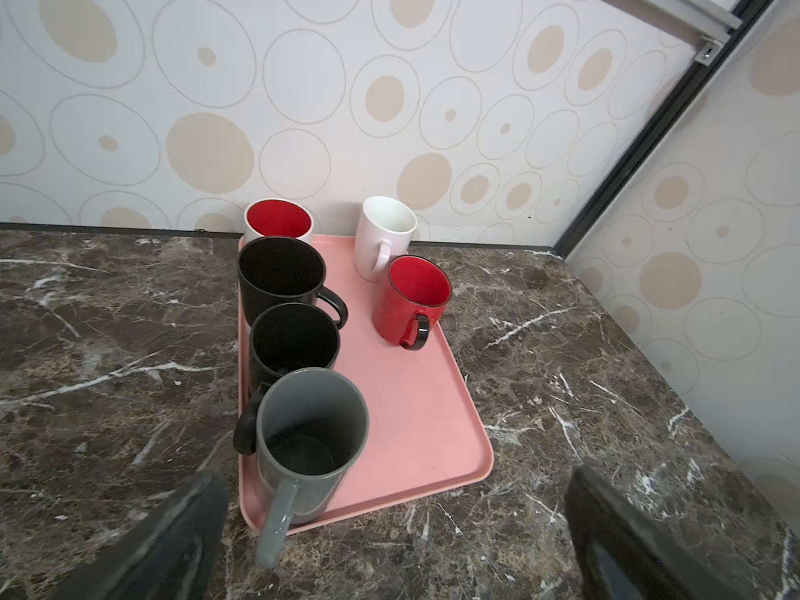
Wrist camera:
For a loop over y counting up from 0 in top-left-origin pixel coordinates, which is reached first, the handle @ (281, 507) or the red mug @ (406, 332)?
The red mug

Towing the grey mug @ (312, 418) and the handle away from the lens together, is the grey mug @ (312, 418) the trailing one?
No

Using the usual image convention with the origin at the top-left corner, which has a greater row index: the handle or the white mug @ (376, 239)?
The handle

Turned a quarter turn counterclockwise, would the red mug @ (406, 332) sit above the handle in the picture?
Yes

